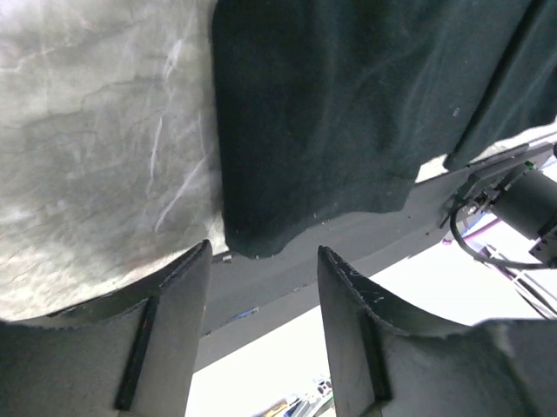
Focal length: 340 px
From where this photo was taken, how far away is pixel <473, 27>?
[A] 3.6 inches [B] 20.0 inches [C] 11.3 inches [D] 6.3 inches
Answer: D
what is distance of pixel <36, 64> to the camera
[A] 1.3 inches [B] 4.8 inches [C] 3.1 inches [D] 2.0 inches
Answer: C
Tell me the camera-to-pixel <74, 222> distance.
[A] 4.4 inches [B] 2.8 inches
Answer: A
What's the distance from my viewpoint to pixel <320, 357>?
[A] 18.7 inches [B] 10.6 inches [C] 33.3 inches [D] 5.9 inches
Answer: A
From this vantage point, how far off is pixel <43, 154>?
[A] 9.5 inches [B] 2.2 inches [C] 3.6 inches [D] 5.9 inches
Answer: C
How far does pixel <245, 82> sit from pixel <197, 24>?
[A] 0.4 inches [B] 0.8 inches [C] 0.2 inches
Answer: B
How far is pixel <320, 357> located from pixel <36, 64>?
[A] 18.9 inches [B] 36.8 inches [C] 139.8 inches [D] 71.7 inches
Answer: A
